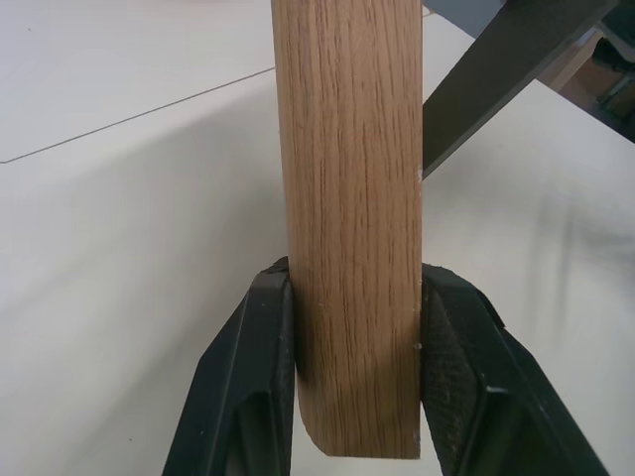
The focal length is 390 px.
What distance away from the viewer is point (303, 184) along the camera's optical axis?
8.1 centimetres

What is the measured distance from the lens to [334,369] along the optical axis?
83mm

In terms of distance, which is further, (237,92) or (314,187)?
(237,92)

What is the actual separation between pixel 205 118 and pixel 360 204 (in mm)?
209

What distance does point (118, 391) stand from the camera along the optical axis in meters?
0.145

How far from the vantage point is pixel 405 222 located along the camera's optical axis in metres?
0.079

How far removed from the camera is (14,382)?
0.445 feet

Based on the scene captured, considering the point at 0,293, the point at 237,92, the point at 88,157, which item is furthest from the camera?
the point at 237,92

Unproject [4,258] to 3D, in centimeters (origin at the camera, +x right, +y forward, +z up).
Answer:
(-12.9, 15.9, -0.8)

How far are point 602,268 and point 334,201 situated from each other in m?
0.334

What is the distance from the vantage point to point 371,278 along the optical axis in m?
0.079

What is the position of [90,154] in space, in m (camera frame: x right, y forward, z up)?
(-0.121, 0.206, 0.045)

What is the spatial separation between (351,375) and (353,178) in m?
0.041

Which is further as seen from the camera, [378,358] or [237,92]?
[237,92]

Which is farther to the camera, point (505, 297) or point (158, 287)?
point (505, 297)

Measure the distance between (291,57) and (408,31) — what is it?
2.4 centimetres

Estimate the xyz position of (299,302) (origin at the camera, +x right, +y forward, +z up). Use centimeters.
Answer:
(-0.4, 8.5, -1.4)

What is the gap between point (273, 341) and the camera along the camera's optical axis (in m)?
0.066

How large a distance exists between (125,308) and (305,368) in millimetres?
109

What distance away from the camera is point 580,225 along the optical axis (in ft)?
1.139

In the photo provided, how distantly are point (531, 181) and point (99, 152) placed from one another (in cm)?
34.8

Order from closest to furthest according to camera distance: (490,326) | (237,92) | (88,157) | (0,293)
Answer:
(490,326) → (0,293) → (88,157) → (237,92)

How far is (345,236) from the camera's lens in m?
0.080
